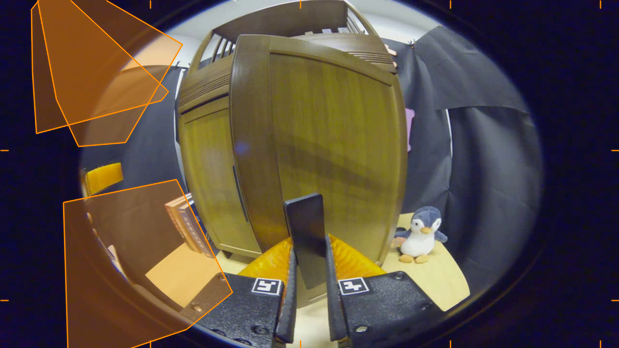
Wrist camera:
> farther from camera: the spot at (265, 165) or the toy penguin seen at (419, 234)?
The toy penguin seen at (419, 234).
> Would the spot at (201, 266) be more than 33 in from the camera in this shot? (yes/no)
No.
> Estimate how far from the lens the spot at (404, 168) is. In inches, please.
11 in.
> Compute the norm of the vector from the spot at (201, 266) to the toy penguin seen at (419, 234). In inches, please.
33 in.
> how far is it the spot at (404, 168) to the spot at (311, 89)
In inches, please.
10 in.
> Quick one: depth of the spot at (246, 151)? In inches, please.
5 in.
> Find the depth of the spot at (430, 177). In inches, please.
32 in.
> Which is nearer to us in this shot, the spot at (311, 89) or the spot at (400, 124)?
The spot at (311, 89).
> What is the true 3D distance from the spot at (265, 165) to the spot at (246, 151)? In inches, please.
1 in.
